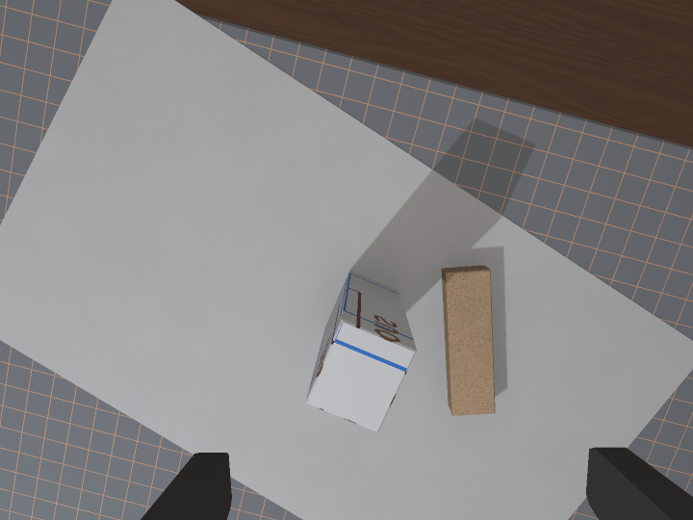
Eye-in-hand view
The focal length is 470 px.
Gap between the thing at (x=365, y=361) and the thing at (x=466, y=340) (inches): 1.2
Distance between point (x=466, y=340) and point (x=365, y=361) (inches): 4.7
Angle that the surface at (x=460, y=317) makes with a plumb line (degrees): 90
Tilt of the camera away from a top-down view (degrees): 10
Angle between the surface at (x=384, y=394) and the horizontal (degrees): 0
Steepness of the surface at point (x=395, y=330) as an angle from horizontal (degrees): 90
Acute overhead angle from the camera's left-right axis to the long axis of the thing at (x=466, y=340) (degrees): 85
